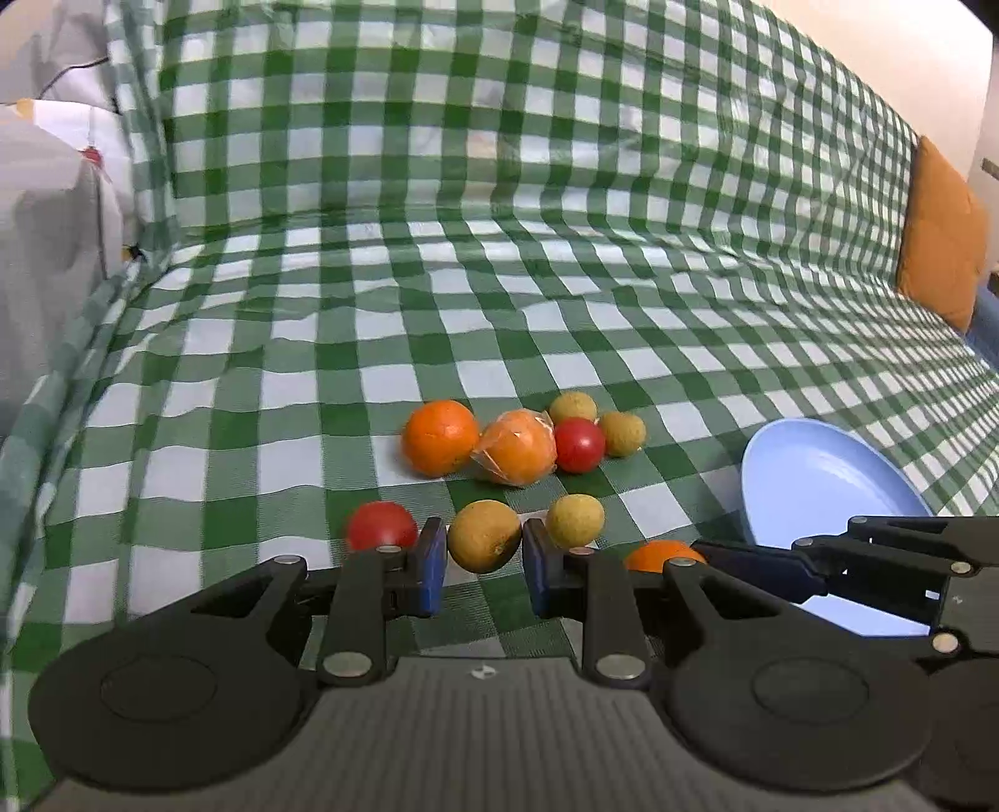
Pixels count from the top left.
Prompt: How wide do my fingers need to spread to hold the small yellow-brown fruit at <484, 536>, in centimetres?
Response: To fit around the small yellow-brown fruit at <484, 536>, the fingers should spread 2.5cm.

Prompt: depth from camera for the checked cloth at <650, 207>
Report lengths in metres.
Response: The camera is separated from the checked cloth at <650, 207> by 0.534m.

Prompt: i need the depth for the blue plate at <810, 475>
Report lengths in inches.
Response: Seen from the camera, the blue plate at <810, 475> lies at a depth of 10.4in.

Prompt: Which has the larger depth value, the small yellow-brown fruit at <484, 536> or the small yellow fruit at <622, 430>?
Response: Between the small yellow fruit at <622, 430> and the small yellow-brown fruit at <484, 536>, the one that lies farther from the camera is the small yellow fruit.

